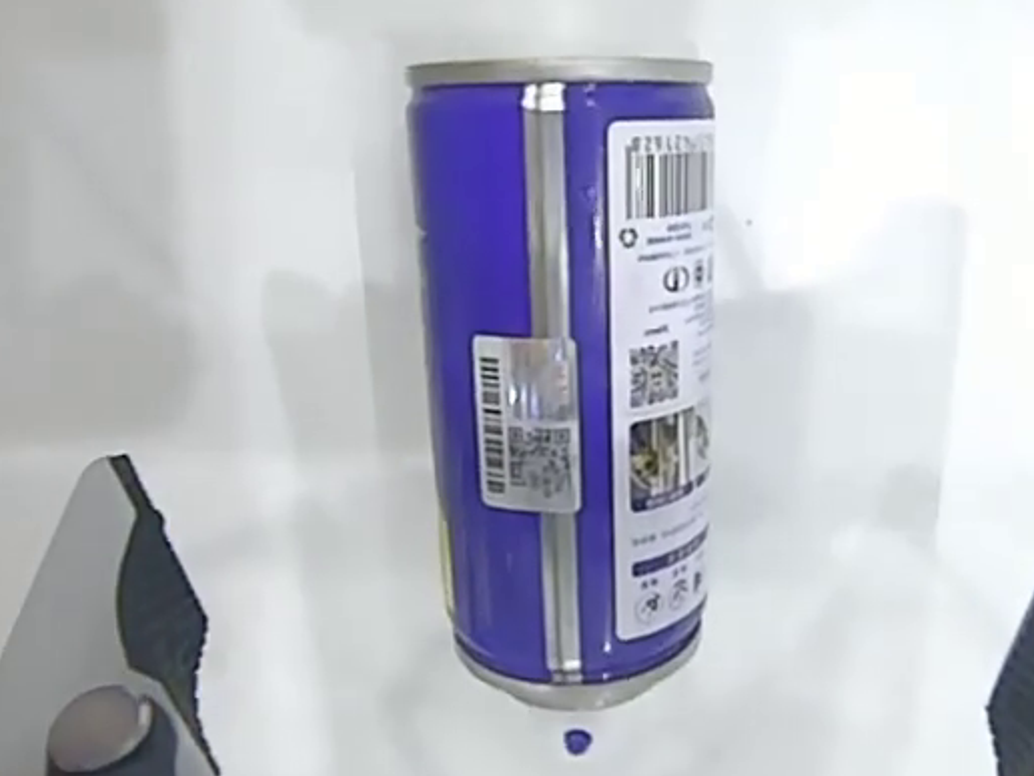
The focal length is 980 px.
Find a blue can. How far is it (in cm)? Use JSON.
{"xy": [562, 181], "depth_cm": 12.6}
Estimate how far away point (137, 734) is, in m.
0.08
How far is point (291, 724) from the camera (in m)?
0.21
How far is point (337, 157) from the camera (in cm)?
17.2
